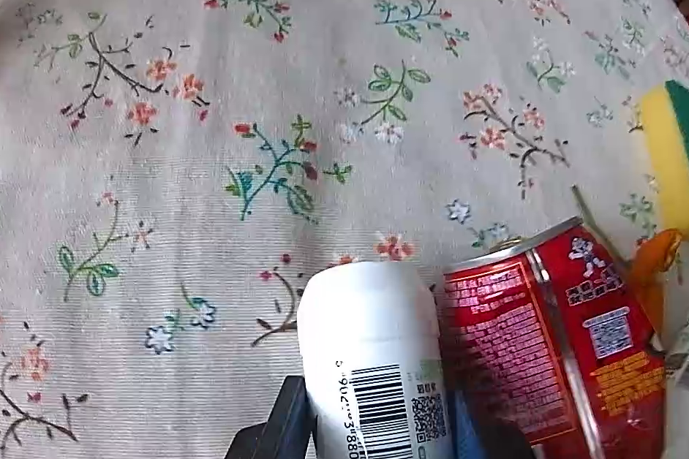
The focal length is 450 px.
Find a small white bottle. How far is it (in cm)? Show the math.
Pixel: (369, 348)
Edges: (316, 453), (449, 434)
Apparent size = √((449 - 316)² + (453 - 434)²) = 134 px
Physical size ≈ 3.5 cm
Distance from the camera = focal length × physical size / apparent size = 450 × 3.5 / 134 = 11.8 cm
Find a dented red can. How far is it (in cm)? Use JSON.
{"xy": [544, 335], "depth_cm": 12.8}
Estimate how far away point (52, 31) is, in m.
0.140
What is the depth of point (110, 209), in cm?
13.3
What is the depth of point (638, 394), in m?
0.121
